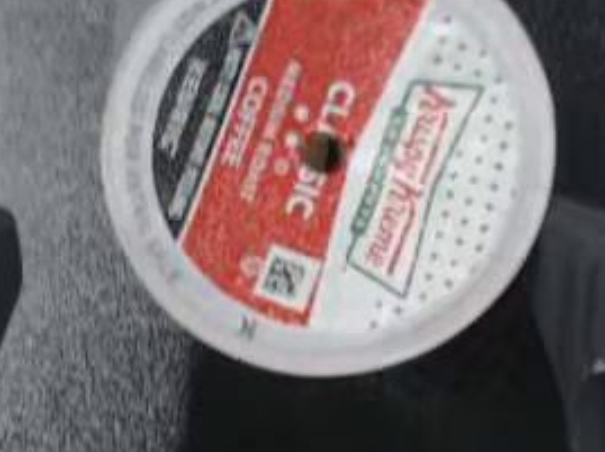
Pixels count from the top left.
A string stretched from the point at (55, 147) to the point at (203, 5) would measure 0.043 metres.
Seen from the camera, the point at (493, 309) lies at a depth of 0.192 metres.
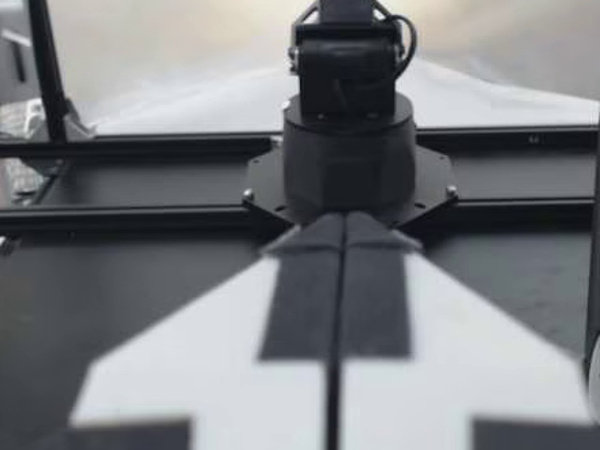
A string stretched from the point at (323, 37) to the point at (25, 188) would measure 0.387 metres.
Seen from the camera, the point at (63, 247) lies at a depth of 0.789 metres.
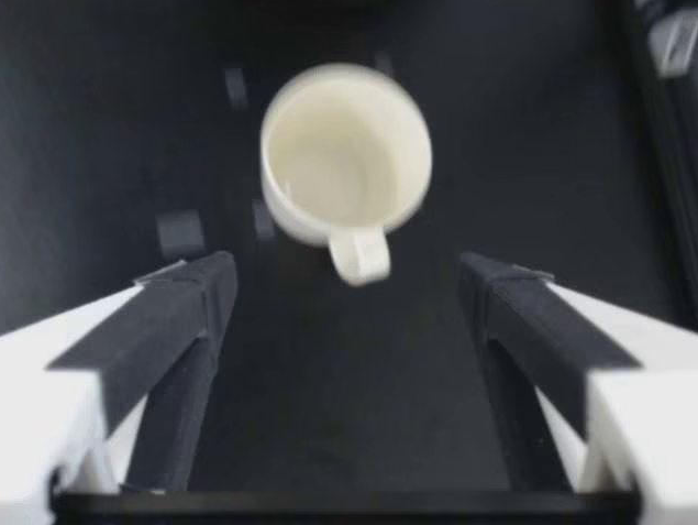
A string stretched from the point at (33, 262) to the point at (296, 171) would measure 0.149 metres.
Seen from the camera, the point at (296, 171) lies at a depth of 0.402 metres.
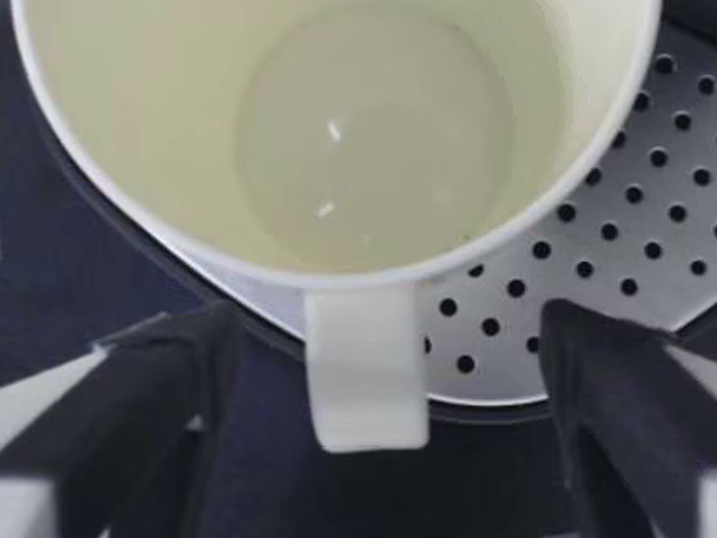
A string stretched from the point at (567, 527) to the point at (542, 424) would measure 0.024 metres.
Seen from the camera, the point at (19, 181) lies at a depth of 0.252 metres.
